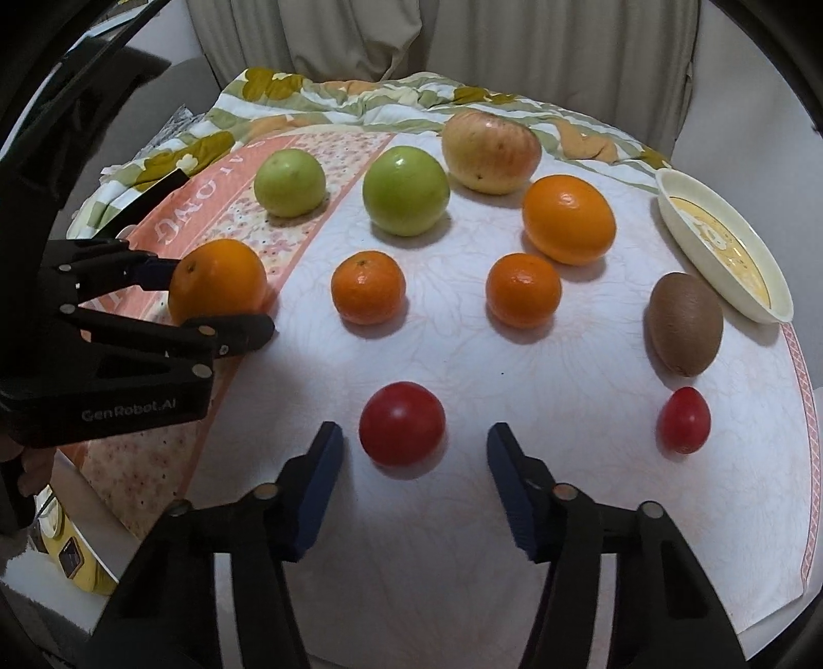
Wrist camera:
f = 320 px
Q1. I'm wondering whether the large red tomato is less wide than 4.8 centimetres.
A) Yes
B) No
A1. A

Q2. How far does the red-yellow apple seen at [491, 152] sit from the leaf-patterned blanket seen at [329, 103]?
A) 62 centimetres
B) 88 centimetres
A2. B

Q3. Check which of the large red tomato and the red-yellow apple is farther from the camera.
A) the red-yellow apple
B) the large red tomato
A3. A

